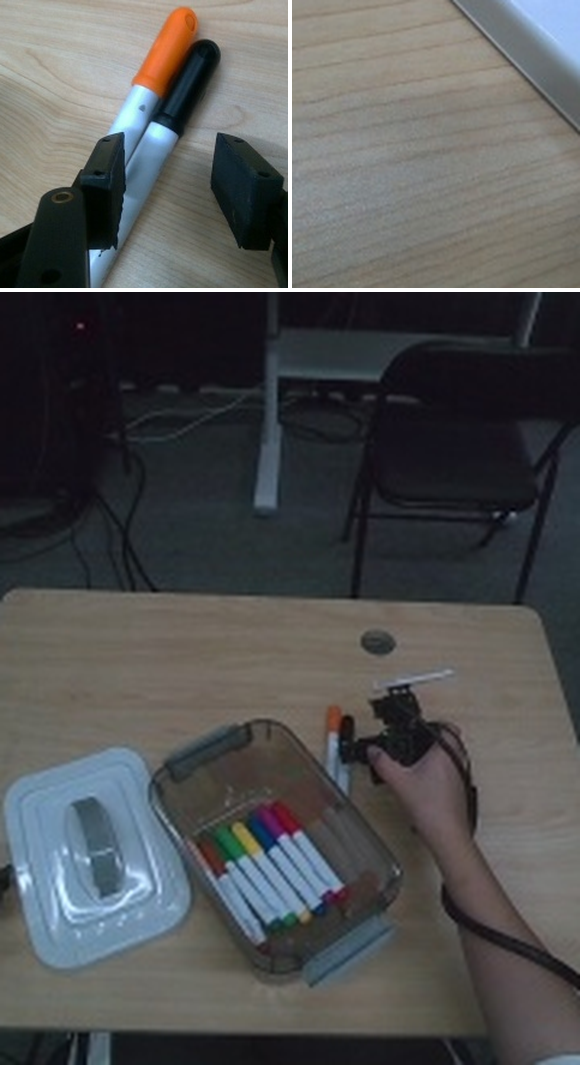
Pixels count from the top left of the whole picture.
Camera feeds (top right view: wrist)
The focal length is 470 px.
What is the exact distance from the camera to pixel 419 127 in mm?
115

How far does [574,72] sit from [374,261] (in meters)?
0.063

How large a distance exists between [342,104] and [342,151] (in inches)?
0.52

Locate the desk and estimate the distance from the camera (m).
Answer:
(340, 173), 0.107 m

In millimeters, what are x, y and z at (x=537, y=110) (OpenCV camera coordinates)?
(25, -8, 120)

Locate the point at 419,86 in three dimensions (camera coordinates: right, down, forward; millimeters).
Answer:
(-5, -14, 120)

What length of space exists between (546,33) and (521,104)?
0.018 m

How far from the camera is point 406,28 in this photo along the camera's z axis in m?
0.128

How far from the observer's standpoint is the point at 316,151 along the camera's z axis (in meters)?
0.109

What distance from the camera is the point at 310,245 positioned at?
0.099 meters

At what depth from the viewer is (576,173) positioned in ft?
0.372

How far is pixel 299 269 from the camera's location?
9.6cm

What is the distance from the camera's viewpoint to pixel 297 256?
0.098m

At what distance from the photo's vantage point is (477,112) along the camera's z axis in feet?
0.388

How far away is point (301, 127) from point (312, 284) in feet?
0.125
